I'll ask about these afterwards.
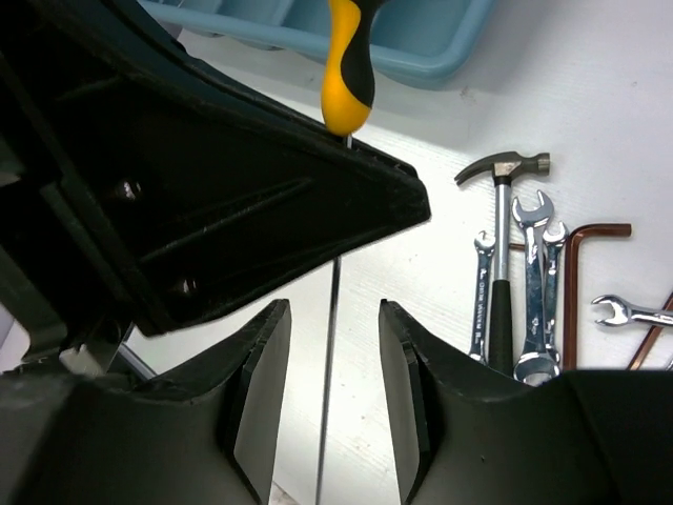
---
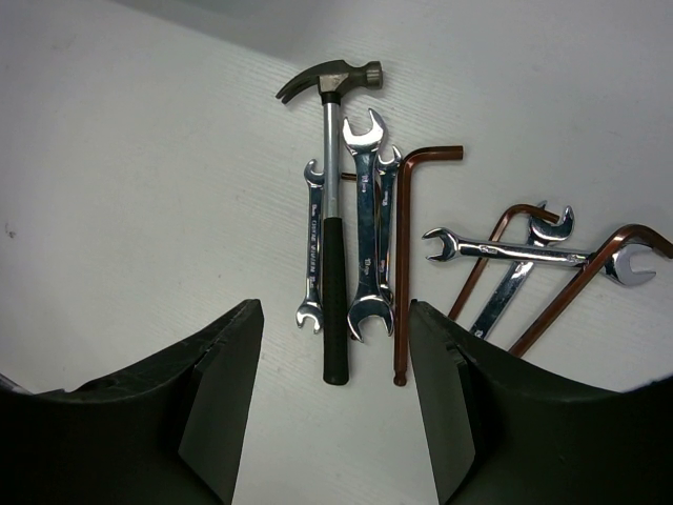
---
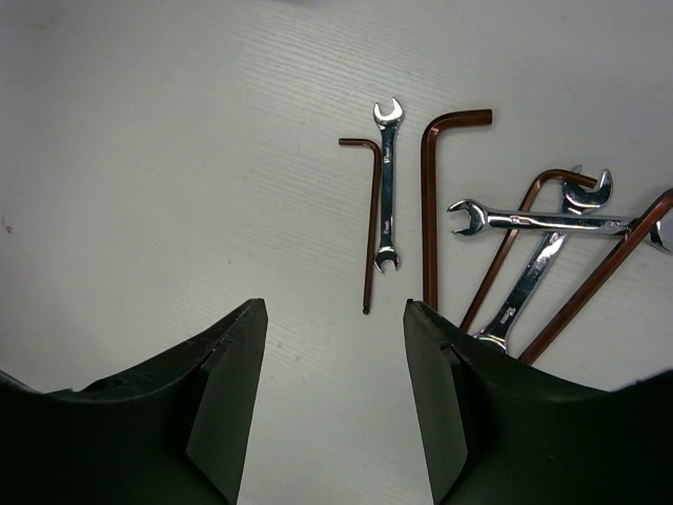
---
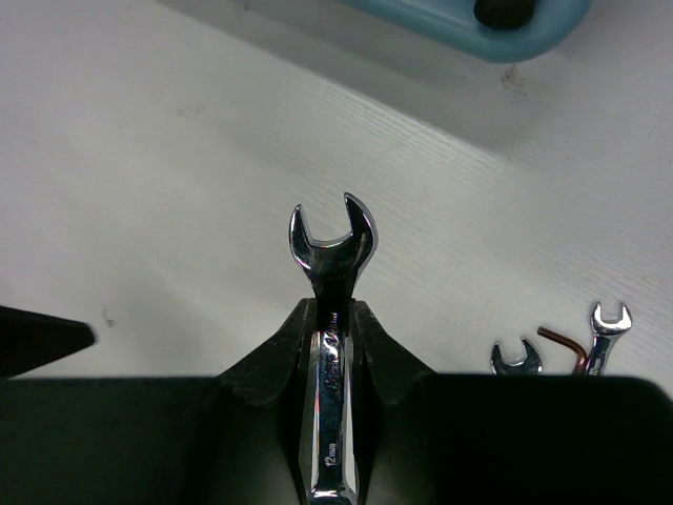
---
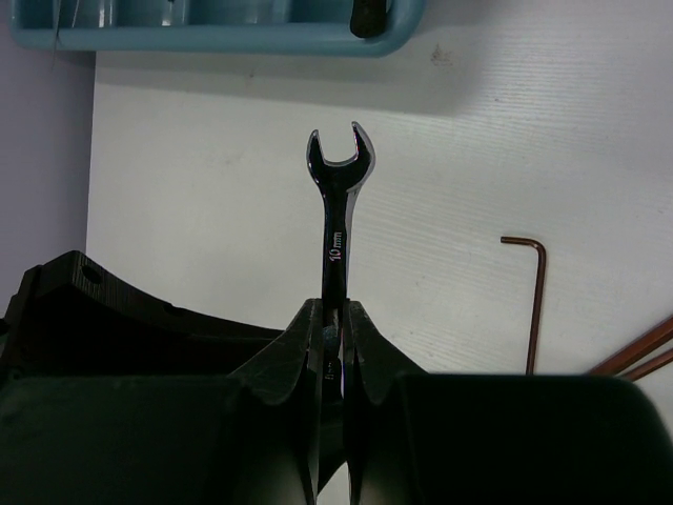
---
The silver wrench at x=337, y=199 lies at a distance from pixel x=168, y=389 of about 11 cm.
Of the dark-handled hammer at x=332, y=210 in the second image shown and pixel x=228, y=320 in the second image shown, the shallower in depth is pixel x=228, y=320 in the second image shown.
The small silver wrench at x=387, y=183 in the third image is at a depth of 29 cm.
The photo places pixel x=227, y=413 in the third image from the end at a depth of 10 cm.
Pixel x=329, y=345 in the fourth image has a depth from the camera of 13 cm.
